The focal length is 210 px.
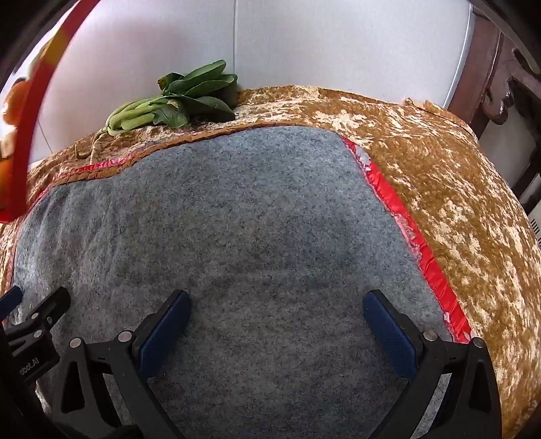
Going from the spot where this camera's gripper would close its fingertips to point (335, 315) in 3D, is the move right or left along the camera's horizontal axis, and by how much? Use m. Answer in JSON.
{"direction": "right", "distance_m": 0.028}

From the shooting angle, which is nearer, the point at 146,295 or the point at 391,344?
the point at 391,344

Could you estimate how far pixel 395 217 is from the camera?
12.5cm

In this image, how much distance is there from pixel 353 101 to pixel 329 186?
0.677 ft

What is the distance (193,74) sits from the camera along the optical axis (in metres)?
0.19

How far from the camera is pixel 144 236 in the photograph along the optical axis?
4.53 inches

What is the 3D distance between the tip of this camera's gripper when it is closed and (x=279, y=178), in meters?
0.07

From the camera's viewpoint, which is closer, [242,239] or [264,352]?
[264,352]

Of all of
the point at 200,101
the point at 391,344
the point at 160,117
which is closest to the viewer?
the point at 391,344

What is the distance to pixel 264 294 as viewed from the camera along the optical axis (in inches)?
4.10

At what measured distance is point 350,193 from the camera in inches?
5.25

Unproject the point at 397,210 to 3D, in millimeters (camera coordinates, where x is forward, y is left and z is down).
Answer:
(127, -84, -15)

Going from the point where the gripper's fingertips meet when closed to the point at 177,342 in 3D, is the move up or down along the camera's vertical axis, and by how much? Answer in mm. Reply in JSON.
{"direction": "down", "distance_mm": 20}

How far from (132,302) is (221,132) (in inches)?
5.61

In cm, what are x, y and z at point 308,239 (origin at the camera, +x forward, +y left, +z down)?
(11.9, -1.8, 0.4)

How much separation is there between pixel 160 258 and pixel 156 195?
0.05 m

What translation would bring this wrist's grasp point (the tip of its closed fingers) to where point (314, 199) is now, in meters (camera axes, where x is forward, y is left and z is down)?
(0.002, -0.023, -0.057)

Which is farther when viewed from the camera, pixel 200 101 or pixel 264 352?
pixel 200 101

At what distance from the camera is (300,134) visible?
0.15m

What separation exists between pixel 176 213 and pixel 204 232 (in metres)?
0.02

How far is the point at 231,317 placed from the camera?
9.8 cm

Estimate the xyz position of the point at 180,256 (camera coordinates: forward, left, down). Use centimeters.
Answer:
(11.3, 5.7, 1.5)

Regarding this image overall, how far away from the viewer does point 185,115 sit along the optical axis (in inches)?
6.67

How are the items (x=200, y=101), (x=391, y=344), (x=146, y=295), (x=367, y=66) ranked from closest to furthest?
(x=391, y=344) < (x=146, y=295) < (x=200, y=101) < (x=367, y=66)

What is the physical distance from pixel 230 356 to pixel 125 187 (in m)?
0.14

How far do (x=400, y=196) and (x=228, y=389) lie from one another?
0.555ft

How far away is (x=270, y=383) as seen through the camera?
7.5 cm
